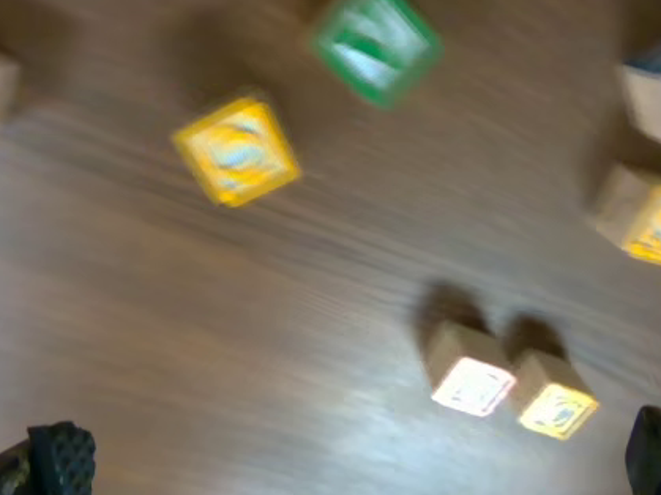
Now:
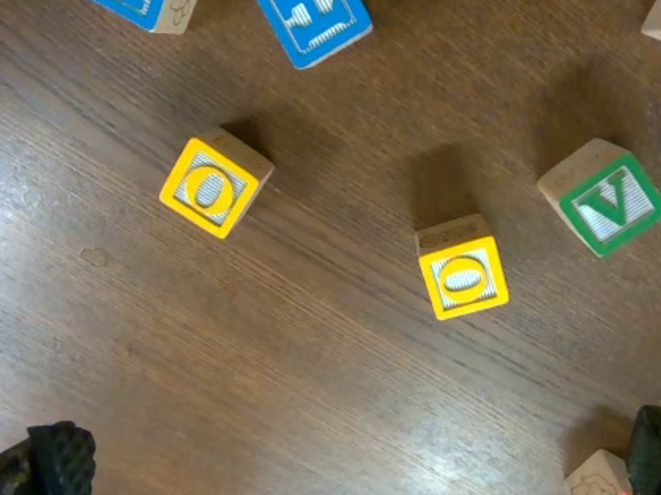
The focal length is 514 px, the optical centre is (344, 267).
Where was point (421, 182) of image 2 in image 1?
[182, 56]
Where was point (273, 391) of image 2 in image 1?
[97, 323]
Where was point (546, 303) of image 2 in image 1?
[352, 174]
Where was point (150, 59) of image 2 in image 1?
out of view
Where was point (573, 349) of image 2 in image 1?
[393, 220]
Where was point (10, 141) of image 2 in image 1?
out of view
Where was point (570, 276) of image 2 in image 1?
[369, 140]
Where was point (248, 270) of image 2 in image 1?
[24, 190]
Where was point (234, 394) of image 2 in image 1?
[56, 335]
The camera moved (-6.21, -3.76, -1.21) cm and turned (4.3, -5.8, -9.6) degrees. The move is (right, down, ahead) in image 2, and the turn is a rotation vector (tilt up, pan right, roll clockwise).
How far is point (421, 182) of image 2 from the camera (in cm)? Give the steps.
In image 1: (182, 56)
Lens distortion: small
Corrected for the turn = (182, 56) rotated by (-4.3, 5.8, 9.6) degrees = (273, 85)
Disparity in x = 273 - 421 = -148 px
Pixels from centre = 273 - 344 = -71 px
Depth = (focal length × move right - pixels from centre × move ahead) / disparity = (514 × (-6.21) - (-71) × (-1.21)) / (-148) = (-3191.94 - 85.91) / (-148) = -3277.85 / (-148) = 22.1 cm
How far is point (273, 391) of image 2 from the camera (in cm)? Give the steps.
In image 1: (97, 323)
Lens distortion: small
Corrected for the turn = (97, 323) rotated by (-4.3, 5.8, 9.6) degrees = (148, 323)
Disparity in x = 148 - 273 = -125 px
Pixels from centre = 148 - 344 = -196 px
Depth = (focal length × move right - pixels from centre × move ahead) / disparity = (514 × (-6.21) - (-196) × (-1.21)) / (-125) = (-3191.94 - 237.16) / (-125) = -3429.1 / (-125) = 27.4 cm
